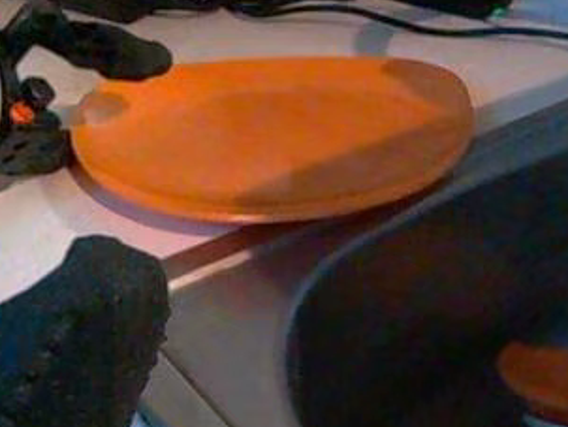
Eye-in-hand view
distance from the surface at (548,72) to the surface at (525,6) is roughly 13 cm
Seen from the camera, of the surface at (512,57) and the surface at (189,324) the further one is the surface at (512,57).
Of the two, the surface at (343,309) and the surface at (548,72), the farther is the surface at (548,72).
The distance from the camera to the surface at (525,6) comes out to 63 cm.
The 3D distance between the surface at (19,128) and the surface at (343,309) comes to 18 cm.
